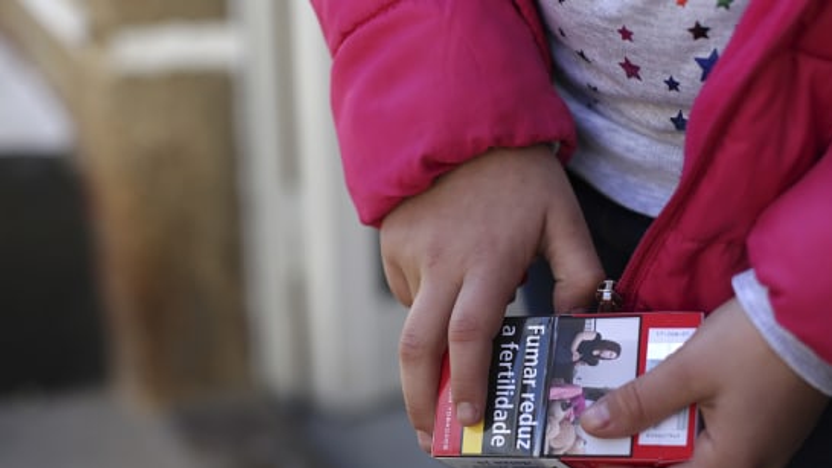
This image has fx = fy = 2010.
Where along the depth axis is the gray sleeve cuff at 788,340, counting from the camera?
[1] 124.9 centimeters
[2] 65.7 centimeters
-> 2
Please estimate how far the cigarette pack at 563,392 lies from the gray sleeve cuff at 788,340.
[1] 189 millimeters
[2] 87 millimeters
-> 2
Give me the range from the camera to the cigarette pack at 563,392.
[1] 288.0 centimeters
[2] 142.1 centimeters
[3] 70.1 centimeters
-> 3
